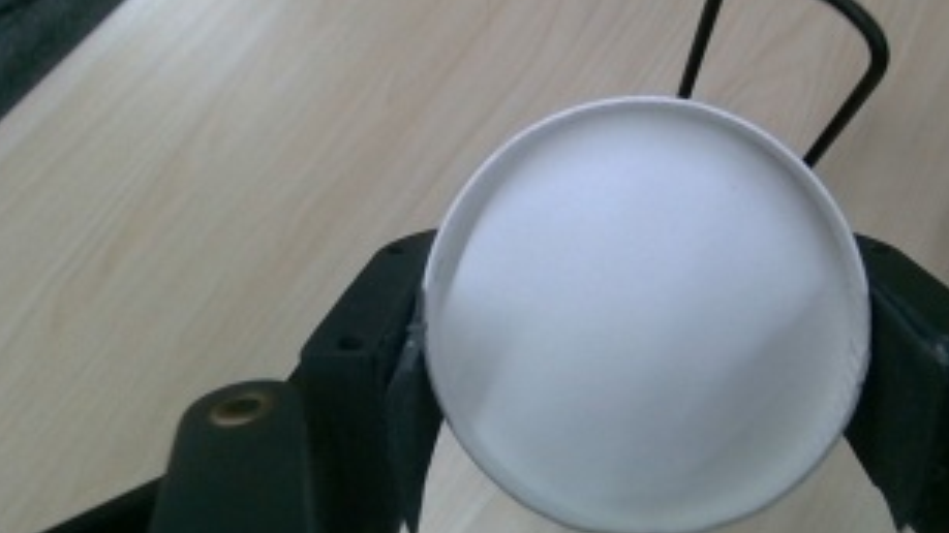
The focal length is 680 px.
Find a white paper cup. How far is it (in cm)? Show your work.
Location: (646, 289)
Endpoints: (426, 316), (866, 316)
Size in the image = 866 - 426 = 440 px
Real size ≈ 5.4 cm
Depth = focal length · real size / size in the image = 680 · 5.4 / 440 = 8.3 cm
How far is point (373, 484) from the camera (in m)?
0.072
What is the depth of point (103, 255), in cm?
33.9
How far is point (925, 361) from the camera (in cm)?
7.2
